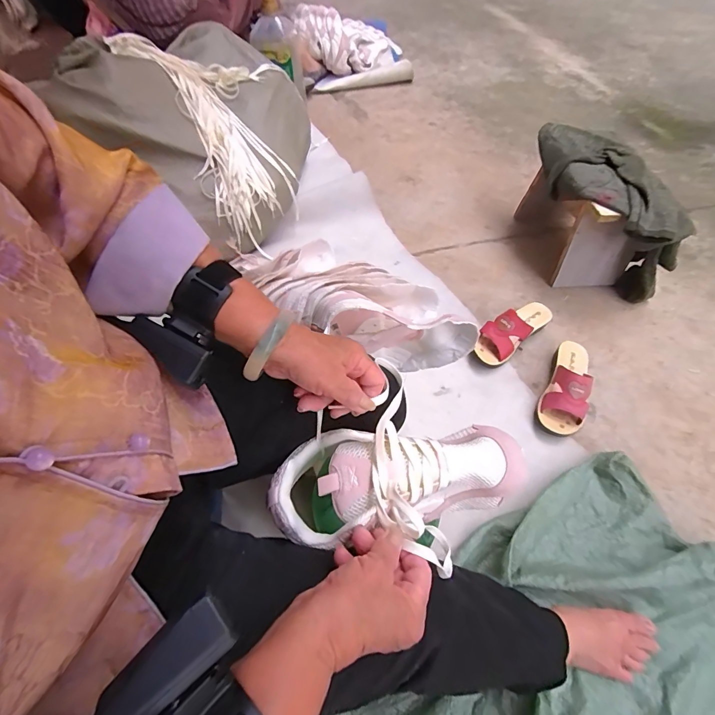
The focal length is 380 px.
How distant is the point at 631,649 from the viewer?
53.8cm

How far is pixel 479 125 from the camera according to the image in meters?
1.42

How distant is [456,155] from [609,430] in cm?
105.4

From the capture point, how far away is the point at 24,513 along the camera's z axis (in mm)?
170

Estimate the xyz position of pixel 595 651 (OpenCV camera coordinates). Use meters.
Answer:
(0.326, 0.403, 0.520)

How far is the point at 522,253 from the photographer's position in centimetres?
104.2

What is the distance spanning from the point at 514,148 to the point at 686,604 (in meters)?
1.34

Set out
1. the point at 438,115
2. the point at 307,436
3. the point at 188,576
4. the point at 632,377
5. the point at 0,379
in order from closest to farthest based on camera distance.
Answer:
the point at 0,379 → the point at 188,576 → the point at 307,436 → the point at 632,377 → the point at 438,115

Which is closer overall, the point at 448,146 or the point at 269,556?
the point at 269,556

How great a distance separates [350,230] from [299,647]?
1.02 m

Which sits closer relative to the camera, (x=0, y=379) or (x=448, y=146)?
(x=0, y=379)

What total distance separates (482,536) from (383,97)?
1627mm

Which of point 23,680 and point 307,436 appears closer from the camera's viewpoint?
point 23,680

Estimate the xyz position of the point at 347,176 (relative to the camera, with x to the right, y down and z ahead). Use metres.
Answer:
(-0.031, -0.571, 1.195)

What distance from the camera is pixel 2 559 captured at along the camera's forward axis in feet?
0.53

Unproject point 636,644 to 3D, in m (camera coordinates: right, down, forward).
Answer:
(0.396, 0.408, 0.539)

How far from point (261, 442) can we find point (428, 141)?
1.37 meters

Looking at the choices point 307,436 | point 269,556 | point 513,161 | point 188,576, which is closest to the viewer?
point 188,576

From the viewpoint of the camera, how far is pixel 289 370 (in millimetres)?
312

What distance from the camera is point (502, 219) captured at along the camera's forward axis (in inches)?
43.62

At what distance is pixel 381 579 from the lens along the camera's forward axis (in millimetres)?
254

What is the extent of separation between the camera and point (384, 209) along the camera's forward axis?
116.3 cm

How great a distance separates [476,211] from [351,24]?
1.13 meters
